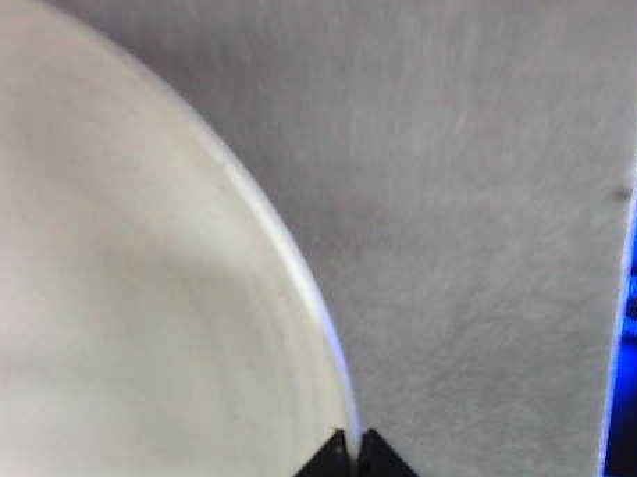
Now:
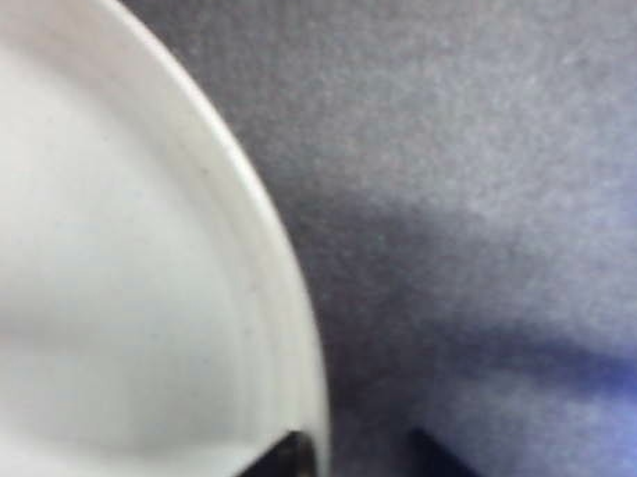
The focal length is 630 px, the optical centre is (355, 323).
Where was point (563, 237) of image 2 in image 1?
[555, 246]
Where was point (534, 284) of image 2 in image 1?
[545, 268]
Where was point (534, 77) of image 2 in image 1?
[537, 184]
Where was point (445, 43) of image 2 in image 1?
[500, 173]
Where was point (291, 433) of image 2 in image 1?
on the gripper
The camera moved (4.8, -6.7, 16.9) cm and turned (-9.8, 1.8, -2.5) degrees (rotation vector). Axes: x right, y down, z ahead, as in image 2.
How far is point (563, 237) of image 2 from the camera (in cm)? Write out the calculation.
In image 1: (555, 246)
Lens distortion: small
Without the rotation = (555, 246) rotated by (9.8, -1.8, 2.5) degrees = (546, 143)
Parallax in y = 143 - 237 = -94 px
Pixels from centre = 143 - 323 = -180 px
Depth = (focal length · move down - pixels from centre · move ahead) / parallax = (630 · (-6.7) - (-180) · 16.9) / (-94) = (-4221 - (-3042)) / (-94) = -1179 / (-94) = 12.5 cm
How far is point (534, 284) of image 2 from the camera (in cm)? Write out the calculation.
In image 1: (545, 268)
Lens distortion: small
Without the rotation = (545, 268) rotated by (9.8, -1.8, 2.5) degrees = (533, 166)
Parallax in y = 166 - 284 = -118 px
Pixels from centre = 166 - 323 = -157 px
Depth = (focal length · move down - pixels from centre · move ahead) / parallax = (630 · (-6.7) - (-157) · 16.9) / (-118) = (-4221 - (-2653.3)) / (-118) = -1567.7 / (-118) = 13.3 cm
